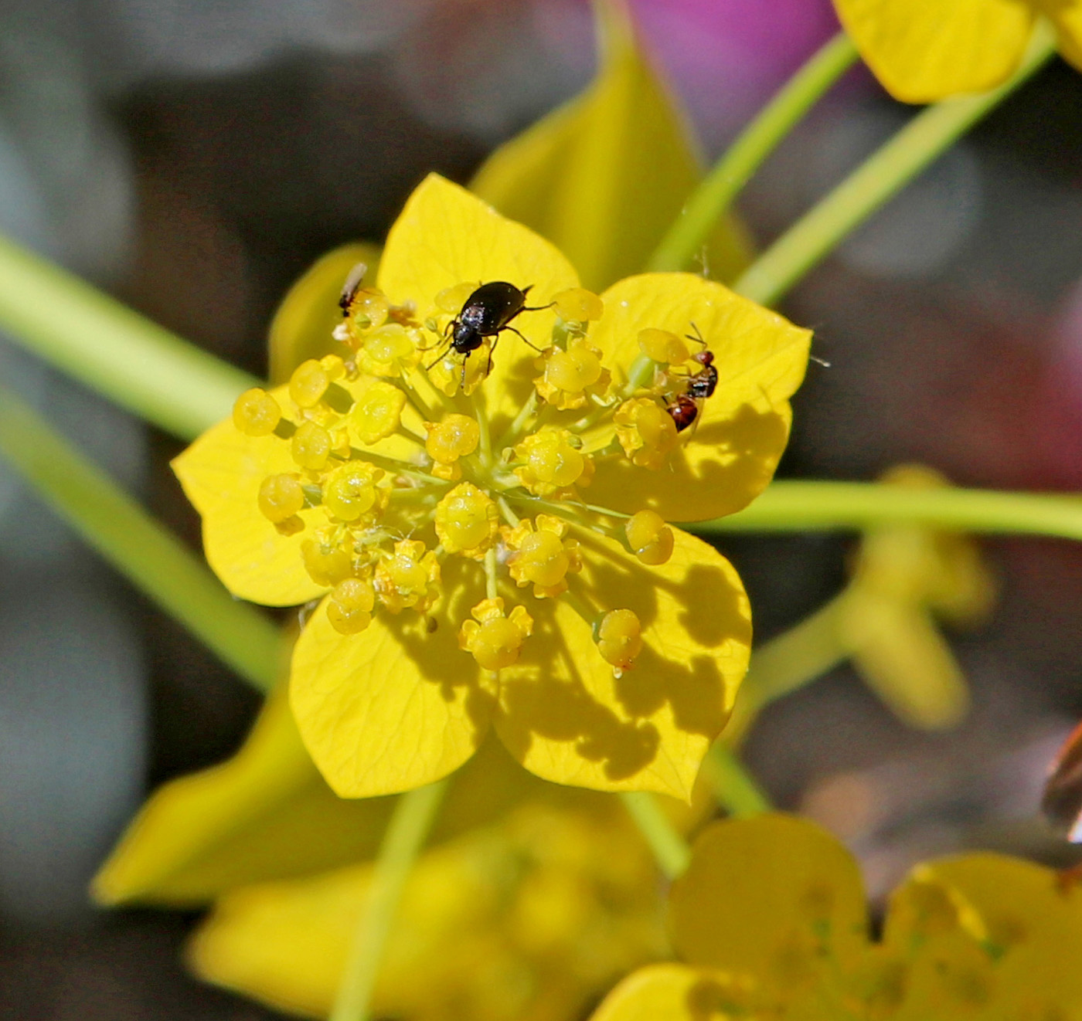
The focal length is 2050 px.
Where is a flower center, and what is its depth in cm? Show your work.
Pixel: (464, 475)
Edges: (263, 481), (689, 436)
Span in the image = √((689 − 263)² + (481 − 436)²) = 428 px
Actual span ≈ 1.2 cm
Distance from the camera = focal length × actual span ÷ span in the image = 2050 × 1.2 ÷ 428 = 5.7 cm
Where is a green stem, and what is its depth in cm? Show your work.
Pixel: (876, 183)
Edges: (740, 293), (1052, 38)
Span in the image = √((1052 − 740)² + (293 − 38)²) = 403 px
Actual span ≈ 1.4 cm
Distance from the camera = focal length × actual span ÷ span in the image = 2050 × 1.4 ÷ 403 = 7.1 cm
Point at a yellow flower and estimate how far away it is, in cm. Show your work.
Pixel: (508, 478)
Edges: (331, 785), (651, 275)
Span in the image = √((651 − 331)² + (785 − 275)²) = 602 px
Actual span ≈ 1.7 cm
Distance from the camera = focal length × actual span ÷ span in the image = 2050 × 1.7 ÷ 602 = 5.8 cm
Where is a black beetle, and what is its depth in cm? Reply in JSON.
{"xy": [487, 319], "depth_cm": 5.7}
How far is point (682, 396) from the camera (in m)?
0.057
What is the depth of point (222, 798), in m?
0.076
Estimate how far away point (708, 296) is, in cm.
5.8
